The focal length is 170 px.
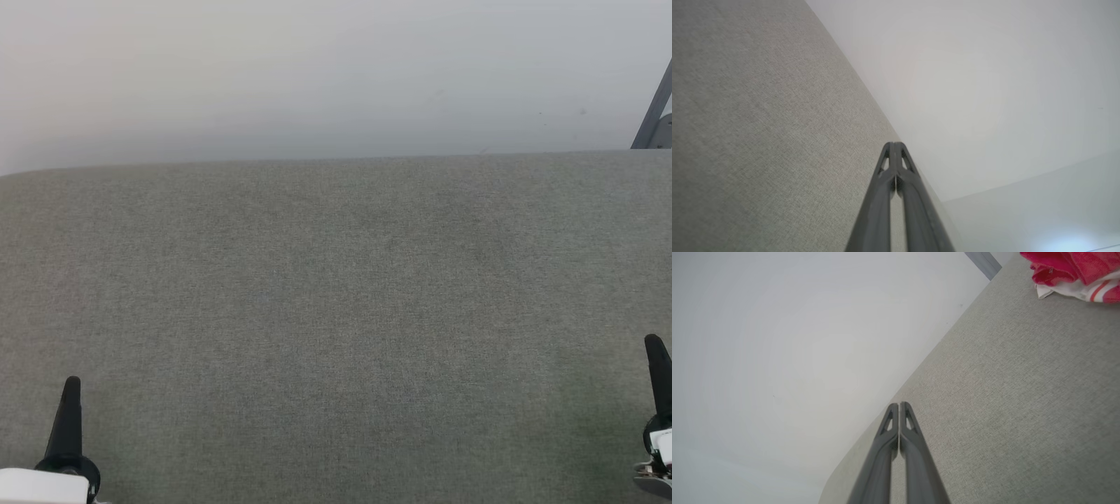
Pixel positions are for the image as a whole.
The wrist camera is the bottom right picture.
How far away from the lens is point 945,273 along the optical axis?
1.670 ft

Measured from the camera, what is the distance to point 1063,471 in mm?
120

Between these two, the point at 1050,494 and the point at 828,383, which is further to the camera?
the point at 828,383

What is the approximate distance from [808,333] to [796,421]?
1.127 feet

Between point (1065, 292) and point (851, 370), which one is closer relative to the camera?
point (1065, 292)

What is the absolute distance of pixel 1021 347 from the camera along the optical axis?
0.192 meters

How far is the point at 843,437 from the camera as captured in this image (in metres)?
0.746

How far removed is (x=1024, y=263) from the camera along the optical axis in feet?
0.884

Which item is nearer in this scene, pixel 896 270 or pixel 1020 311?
pixel 1020 311

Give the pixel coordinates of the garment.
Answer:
(1075, 273)

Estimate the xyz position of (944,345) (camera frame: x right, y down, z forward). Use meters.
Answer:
(0.098, -0.094, 0.348)

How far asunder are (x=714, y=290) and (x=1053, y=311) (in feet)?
2.353

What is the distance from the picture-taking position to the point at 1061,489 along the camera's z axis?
0.117 meters

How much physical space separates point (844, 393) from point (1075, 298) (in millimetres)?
624

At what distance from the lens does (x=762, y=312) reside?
1.619 ft

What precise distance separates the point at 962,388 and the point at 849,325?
44.1 centimetres

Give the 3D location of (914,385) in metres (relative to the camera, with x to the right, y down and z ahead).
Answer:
(0.041, -0.014, 0.380)

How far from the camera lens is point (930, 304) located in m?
0.545
